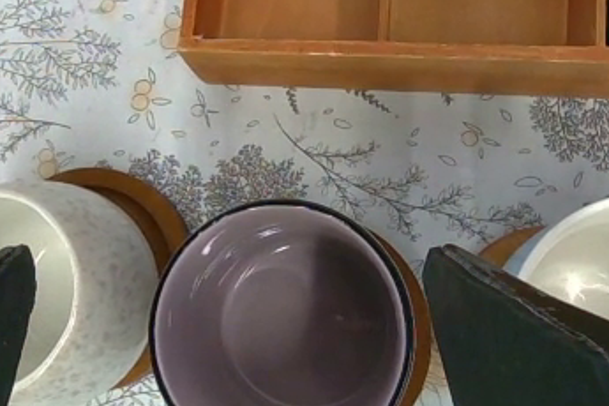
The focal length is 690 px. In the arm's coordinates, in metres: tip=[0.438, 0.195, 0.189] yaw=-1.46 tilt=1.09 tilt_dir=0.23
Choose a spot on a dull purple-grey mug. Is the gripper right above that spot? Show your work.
Dull purple-grey mug: pixel (283, 323)
Going straight down, the gripper lands at: (319, 293)
Error right in the picture ≈ -0.017 m
Error up in the picture ≈ -0.013 m
Picture right, in the arm's axes = (cos(yaw), sin(yaw)) = (cos(-1.46), sin(-1.46)) = (0.111, -0.994)
Picture up, in the arm's axes = (-sin(yaw), cos(yaw)) = (0.994, 0.111)
Move = error right × picture right + error up × picture up = -0.017 × (0.111, -0.994) + (-0.013) × (0.994, 0.111) = (-0.015, 0.015) m
New position = tip + move = (0.438, 0.195) + (-0.015, 0.015) = (0.423, 0.210) m
Distance to move = √((-0.015)² + 0.015²) = 0.021 m
Lined up (within 0.02 m)? 0.021 ≥ 0.02, so no
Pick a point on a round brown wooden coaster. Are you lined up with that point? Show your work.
Round brown wooden coaster: pixel (152, 212)
Going straight down, the gripper lands at: (319, 293)
Error right in the picture ≈ -0.078 m
Error up in the picture ≈ 0.039 m
Picture right, in the arm's axes = (cos(yaw), sin(yaw)) = (cos(-1.46), sin(-1.46)) = (0.111, -0.994)
Picture up, in the arm's axes = (-sin(yaw), cos(yaw)) = (0.994, 0.111)
Move = error right × picture right + error up × picture up = -0.078 × (0.111, -0.994) + 0.039 × (0.994, 0.111) = (0.030, 0.082) m
New position = tip + move = (0.438, 0.195) + (0.030, 0.082) = (0.468, 0.277) m
Distance to move = √(0.030² + 0.082²) = 0.087 m
Lined up (within 0.02 m)? 0.087 ≥ 0.02, so no
